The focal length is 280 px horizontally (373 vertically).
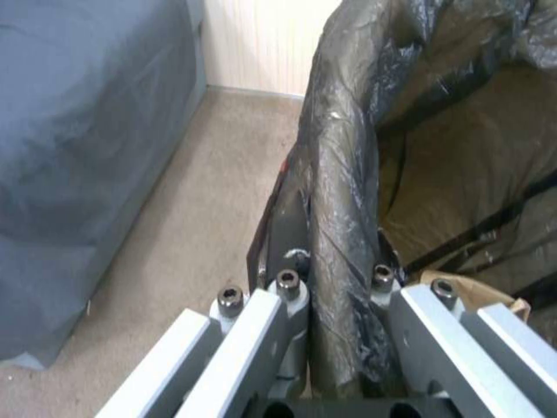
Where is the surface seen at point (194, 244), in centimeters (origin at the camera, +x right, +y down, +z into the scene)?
(-19.2, 5.2, 65.6)

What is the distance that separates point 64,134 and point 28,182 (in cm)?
7.2

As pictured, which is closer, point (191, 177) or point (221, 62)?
point (191, 177)

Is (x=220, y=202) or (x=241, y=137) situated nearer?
(x=220, y=202)

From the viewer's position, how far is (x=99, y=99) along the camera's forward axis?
0.468 metres

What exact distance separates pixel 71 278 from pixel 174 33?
18.71 inches

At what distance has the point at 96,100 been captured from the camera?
0.462 metres

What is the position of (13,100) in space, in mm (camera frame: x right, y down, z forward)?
(-375, -121, 404)

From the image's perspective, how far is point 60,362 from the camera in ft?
1.683

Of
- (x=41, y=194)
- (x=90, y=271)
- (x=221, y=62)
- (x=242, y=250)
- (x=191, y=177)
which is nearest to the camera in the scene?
(x=41, y=194)

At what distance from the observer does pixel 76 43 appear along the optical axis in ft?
1.687

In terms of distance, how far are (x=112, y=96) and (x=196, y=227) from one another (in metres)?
0.275

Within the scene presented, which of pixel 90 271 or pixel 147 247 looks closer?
pixel 90 271

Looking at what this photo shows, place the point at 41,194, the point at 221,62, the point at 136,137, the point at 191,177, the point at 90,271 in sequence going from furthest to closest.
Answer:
the point at 221,62 > the point at 191,177 > the point at 136,137 > the point at 90,271 > the point at 41,194

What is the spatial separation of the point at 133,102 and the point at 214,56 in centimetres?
47.1

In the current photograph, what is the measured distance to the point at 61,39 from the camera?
0.520 m

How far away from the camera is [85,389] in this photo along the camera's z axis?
48.7 centimetres

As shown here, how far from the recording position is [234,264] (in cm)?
62.3

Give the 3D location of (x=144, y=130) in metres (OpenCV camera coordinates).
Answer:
(-0.279, -0.130, 0.598)

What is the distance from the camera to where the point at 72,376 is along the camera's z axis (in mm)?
500

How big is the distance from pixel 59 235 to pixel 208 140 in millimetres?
503

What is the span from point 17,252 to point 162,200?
390 mm

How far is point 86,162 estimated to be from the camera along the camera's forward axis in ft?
1.486
